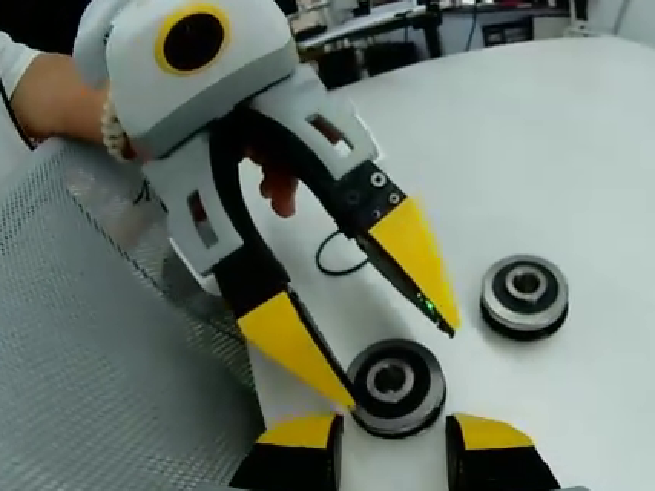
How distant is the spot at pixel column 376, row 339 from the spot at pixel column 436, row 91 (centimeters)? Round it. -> They're about 38cm apart.
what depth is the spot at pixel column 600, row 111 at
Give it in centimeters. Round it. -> About 25cm from the camera.
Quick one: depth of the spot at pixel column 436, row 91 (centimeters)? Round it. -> The spot at pixel column 436, row 91 sits about 40cm away.
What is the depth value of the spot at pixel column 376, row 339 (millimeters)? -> Estimated at 157mm.
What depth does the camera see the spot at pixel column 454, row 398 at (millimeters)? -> Depth: 119mm.
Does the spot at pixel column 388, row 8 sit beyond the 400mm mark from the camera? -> yep
